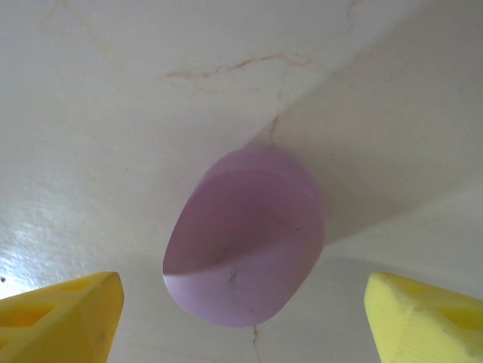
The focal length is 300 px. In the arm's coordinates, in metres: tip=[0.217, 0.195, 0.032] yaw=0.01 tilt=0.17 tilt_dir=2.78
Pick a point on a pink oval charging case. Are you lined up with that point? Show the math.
Pink oval charging case: pixel (245, 245)
Where the gripper would land: (244, 287)
Offset right in the picture: about 0.001 m
Offset up in the picture: about 0.021 m
Picture right, in the arm's axes = (cos(yaw), sin(yaw)) = (cos(0.01), sin(0.01)) = (1.000, 0.010)
Picture up, in the arm's axes = (-sin(yaw), cos(yaw)) = (-0.010, 1.000)
Move = offset right * picture right + offset up * picture up = 0.001 * (1.000, 0.010) + 0.021 * (-0.010, 1.000) = (0.001, 0.021) m
Goal = tip + move = (0.217, 0.195) + (0.001, 0.021) = (0.218, 0.216) m
Length of the move = sqrt(0.001^2 + 0.021^2) = 0.021 m
Lined up (within 0.02 m)? 0.021 >= 0.02, so no
